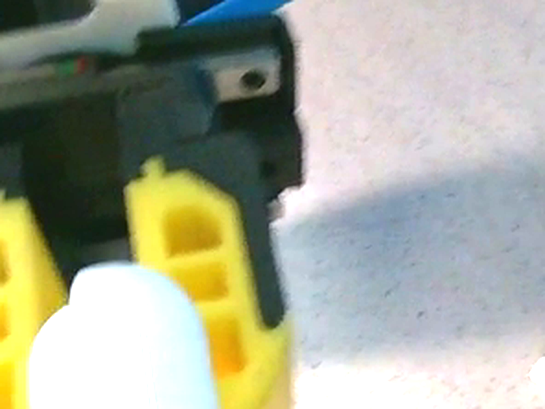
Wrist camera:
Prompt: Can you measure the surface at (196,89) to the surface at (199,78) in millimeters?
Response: 5 millimetres

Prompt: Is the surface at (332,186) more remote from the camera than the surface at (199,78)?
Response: yes

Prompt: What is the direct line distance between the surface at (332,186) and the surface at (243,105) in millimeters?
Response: 381 millimetres

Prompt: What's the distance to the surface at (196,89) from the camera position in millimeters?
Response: 149 millimetres

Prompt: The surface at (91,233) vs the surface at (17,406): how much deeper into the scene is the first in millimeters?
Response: 53 millimetres

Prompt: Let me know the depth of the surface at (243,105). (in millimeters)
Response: 169 millimetres

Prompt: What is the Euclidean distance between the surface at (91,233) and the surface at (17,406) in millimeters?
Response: 59 millimetres

